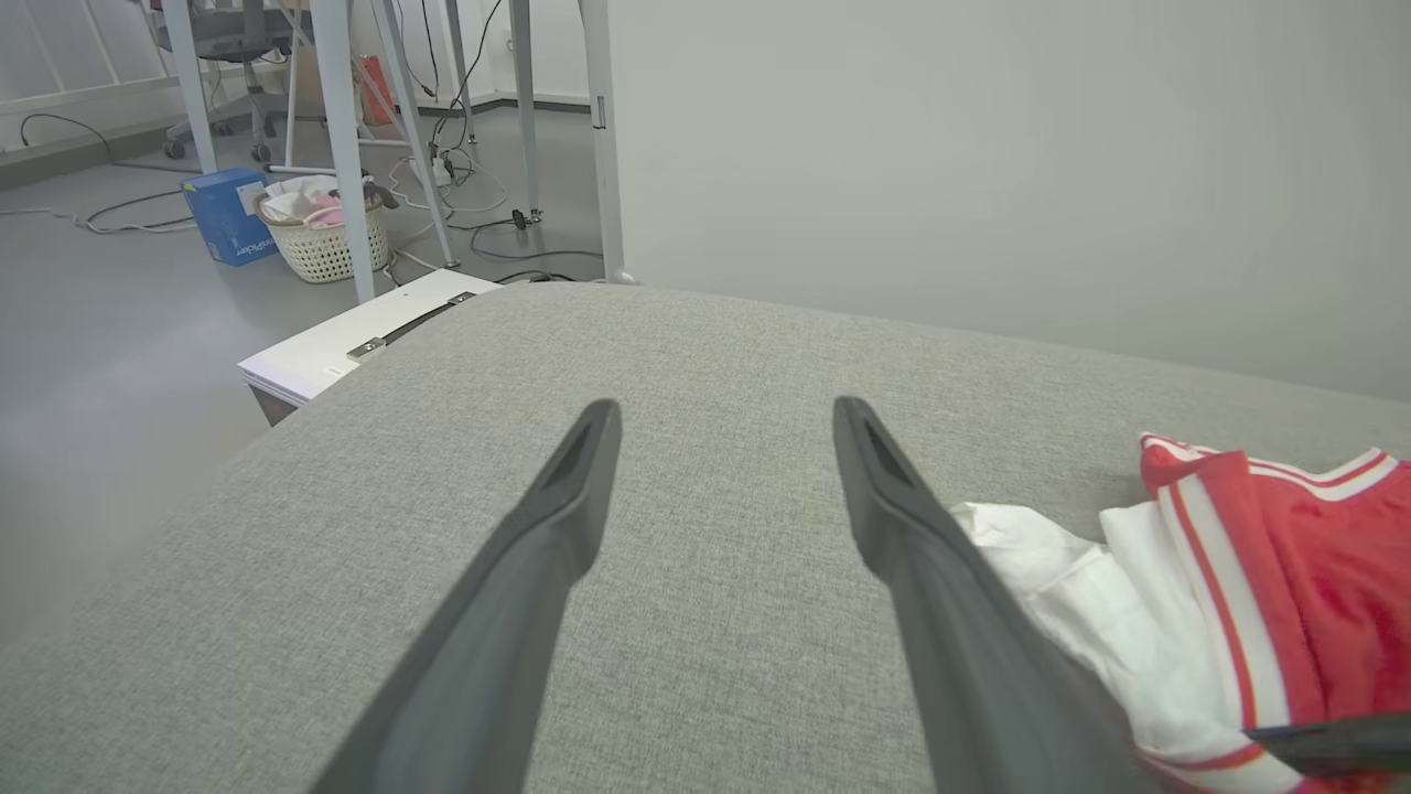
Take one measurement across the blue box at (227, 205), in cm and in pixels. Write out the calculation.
Real span: about 21.5 cm
Endpoints: (220, 171), (241, 263)
Apparent span = sqrt((241 - 220)^2 + (263 - 171)^2) = 94 px
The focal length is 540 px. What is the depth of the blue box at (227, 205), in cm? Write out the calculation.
Distance from the camera = focal length * real span / apparent span = 540 * 21.5 / 94 = 123.5 cm
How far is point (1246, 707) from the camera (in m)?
0.159
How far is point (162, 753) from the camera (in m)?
0.159
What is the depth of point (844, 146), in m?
0.545
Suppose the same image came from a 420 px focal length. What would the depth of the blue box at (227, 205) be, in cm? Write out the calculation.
Distance from the camera = focal length * real span / apparent span = 420 * 21.5 / 94 = 96.1 cm
